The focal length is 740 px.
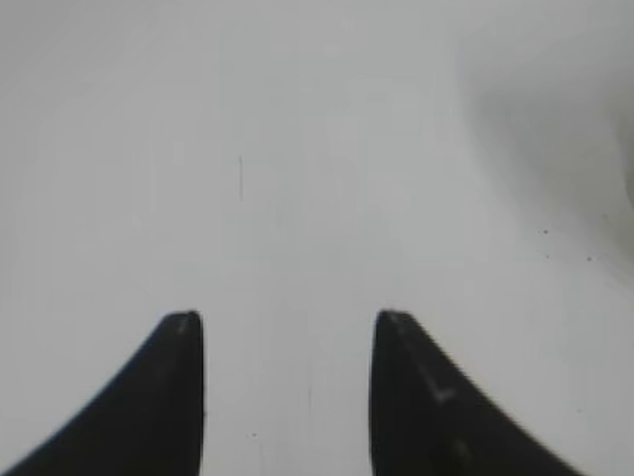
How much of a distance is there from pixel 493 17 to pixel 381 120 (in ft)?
0.528

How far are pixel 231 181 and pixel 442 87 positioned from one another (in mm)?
177

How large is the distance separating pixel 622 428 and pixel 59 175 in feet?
1.112

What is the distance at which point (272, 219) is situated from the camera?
1.460 ft

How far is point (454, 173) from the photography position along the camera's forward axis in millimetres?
481

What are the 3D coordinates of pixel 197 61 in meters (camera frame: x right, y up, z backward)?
(-0.087, 0.128, -0.530)

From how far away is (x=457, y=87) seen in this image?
21.08 inches

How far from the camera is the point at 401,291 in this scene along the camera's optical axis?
0.421m

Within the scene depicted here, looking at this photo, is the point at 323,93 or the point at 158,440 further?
the point at 323,93

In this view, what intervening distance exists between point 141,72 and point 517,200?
0.270m

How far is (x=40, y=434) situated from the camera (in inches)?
13.91

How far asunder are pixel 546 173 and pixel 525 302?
4.11 inches

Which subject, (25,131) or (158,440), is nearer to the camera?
(158,440)

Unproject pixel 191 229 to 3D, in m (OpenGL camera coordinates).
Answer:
(-0.073, 0.005, -0.435)

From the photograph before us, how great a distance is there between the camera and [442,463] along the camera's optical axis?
8.0 cm

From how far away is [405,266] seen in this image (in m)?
0.432

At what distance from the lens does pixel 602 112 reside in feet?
1.739

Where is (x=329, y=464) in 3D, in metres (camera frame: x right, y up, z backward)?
(0.005, -0.103, -0.358)

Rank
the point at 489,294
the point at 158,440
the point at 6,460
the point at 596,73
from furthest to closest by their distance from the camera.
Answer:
the point at 596,73
the point at 489,294
the point at 6,460
the point at 158,440

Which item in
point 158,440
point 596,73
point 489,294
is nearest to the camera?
point 158,440

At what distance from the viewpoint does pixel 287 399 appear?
376 millimetres

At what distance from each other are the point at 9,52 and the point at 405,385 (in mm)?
508
